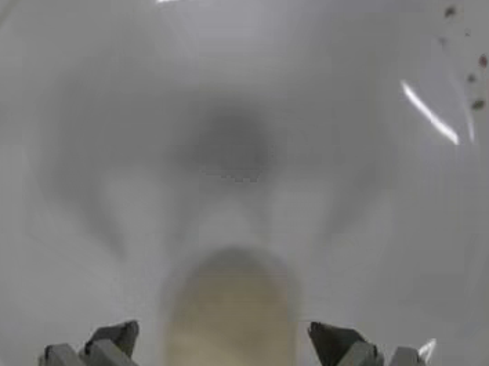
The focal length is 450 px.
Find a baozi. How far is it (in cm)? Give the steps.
Pixel: (231, 310)
Edges: (170, 312), (290, 312)
Size in pixels = 290 - 170 = 120 px
True size ≈ 7.7 cm
Distance from the camera = focal length * true size / size in pixels = 450 * 7.7 / 120 = 28.9 cm
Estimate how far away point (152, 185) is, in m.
0.279
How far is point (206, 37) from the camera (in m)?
0.272
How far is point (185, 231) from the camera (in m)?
0.283
